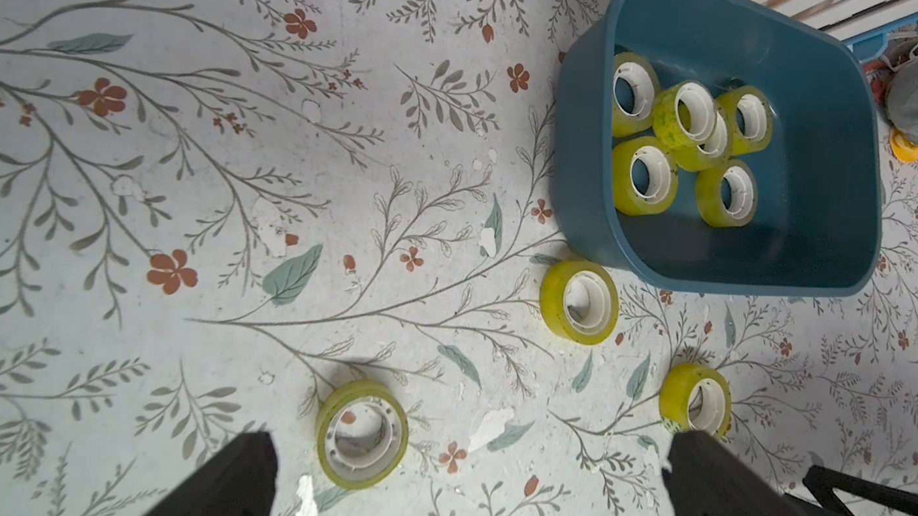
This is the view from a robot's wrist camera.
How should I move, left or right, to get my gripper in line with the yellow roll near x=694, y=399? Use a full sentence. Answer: In this image, the yellow roll near x=694, y=399 sits on the gripper's right.
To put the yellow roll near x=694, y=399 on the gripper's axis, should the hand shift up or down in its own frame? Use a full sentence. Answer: To aim directly at the yellow roll near x=694, y=399, the end effector must shift, in its own frame, down.
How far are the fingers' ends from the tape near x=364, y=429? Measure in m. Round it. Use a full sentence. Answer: The tape near x=364, y=429 sits 0.15 metres from the gripper's fingertips.
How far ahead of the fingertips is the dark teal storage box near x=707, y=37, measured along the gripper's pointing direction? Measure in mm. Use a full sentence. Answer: The along-axis distance from the fingertips to the dark teal storage box near x=707, y=37 works out to 256 millimetres.
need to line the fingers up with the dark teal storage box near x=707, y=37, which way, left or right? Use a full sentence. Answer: Relative to my fingers, the dark teal storage box near x=707, y=37 is on my right.
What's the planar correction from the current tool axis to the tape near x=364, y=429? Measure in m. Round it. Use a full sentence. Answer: To line the gripper up with the tape near x=364, y=429 in its own frame, it should move 0.06 metres left and 0.11 metres down.
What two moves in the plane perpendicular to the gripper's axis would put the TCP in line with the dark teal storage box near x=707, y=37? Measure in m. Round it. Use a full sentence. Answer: In gripper coordinates, pointing the fingers straight at the dark teal storage box near x=707, y=37 calls for a shift of 0.15 metres right and 0.05 metres up.
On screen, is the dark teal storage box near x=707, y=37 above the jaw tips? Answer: Yes.
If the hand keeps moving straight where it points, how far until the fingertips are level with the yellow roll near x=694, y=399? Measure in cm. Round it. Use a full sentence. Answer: Moving straight along its axis, the tool tip reaches the level of the yellow roll near x=694, y=399 after 17 centimetres.
